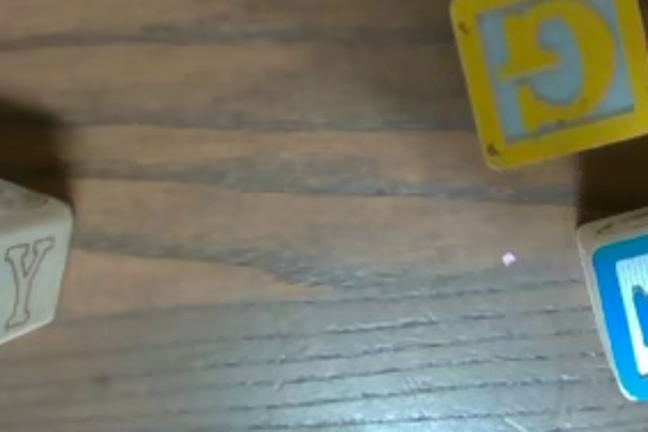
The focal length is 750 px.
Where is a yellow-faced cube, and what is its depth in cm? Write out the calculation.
Position in the image: (548, 26)
Opposite edges: (468, 81), (645, 38)
Apparent span = sqrt((645 - 468)**2 + (81 - 38)**2) = 182 px
Actual span ~ 3.0 cm
Depth = focal length * actual span / apparent span = 750 * 3.0 / 182 = 12.4 cm
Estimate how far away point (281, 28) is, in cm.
15.8
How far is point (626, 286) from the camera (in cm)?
13.1
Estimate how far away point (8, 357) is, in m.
0.182
